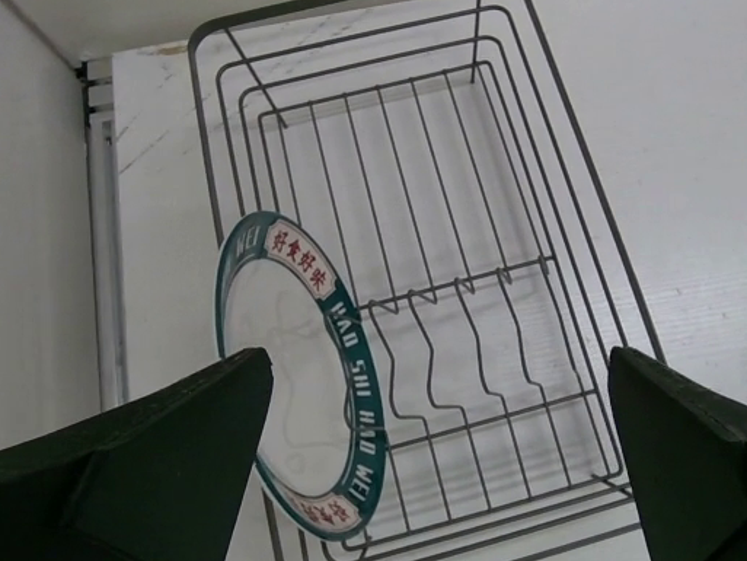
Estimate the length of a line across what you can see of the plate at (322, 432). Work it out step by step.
True span ≈ 19.1 cm
Edges: (251, 215), (353, 534)
Span in pixels = √((353 − 251)² + (534 − 215)²) = 335 px
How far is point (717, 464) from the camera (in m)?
0.09
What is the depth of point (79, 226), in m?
0.50
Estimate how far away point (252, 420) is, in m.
0.14
